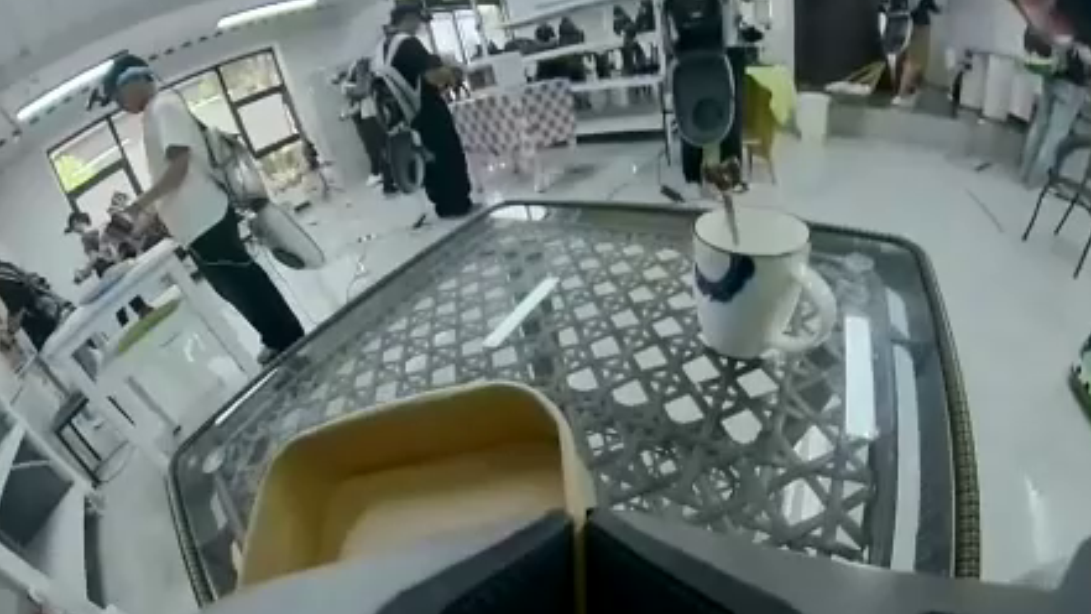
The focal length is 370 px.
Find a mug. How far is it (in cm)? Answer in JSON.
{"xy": [753, 276], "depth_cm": 21.1}
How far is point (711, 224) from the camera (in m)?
0.243
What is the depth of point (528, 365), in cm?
31.8
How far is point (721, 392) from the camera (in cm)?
25.9
